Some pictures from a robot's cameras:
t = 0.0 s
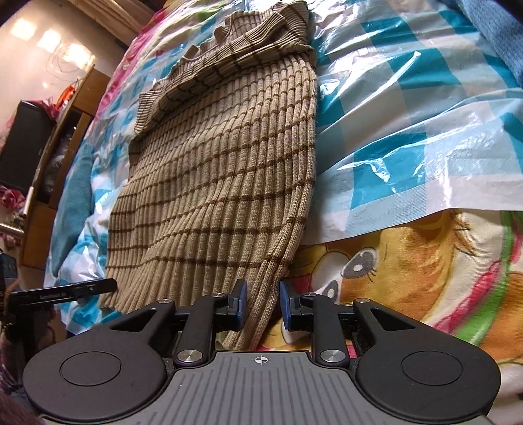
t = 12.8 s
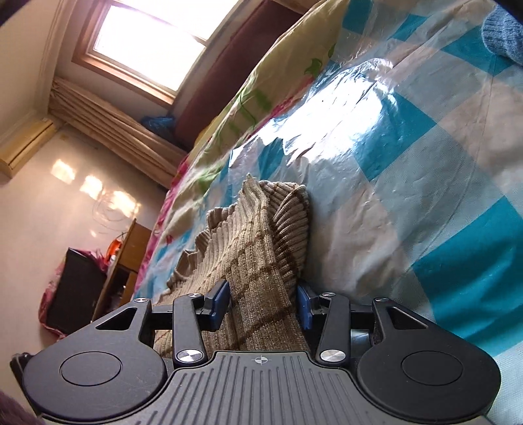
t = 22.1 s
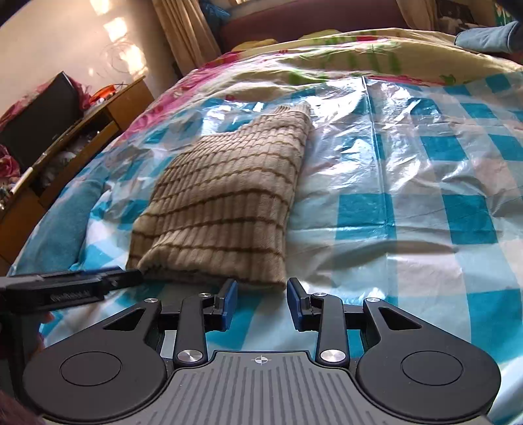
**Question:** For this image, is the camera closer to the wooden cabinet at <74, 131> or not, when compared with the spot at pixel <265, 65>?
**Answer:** No

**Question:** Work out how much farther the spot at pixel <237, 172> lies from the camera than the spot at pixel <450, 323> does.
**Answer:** ~12.0 cm

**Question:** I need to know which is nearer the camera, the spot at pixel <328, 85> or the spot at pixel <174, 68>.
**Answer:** The spot at pixel <328, 85>

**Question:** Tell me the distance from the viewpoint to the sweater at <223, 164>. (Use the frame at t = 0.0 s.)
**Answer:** ~22.9 cm

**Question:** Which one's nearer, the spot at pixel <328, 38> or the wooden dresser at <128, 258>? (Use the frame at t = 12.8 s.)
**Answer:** The spot at pixel <328, 38>

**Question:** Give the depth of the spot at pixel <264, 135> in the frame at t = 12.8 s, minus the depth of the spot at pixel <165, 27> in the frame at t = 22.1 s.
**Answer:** -124.7 cm

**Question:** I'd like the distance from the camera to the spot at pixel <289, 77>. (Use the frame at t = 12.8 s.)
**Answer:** ~36.5 cm

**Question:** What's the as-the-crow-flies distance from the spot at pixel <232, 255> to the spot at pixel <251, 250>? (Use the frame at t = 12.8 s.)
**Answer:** ~2.3 cm

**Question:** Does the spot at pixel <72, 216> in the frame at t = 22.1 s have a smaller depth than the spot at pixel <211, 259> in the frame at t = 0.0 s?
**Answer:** No

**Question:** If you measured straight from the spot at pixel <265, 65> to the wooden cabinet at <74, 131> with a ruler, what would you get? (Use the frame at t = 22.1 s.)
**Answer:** ~105.9 cm

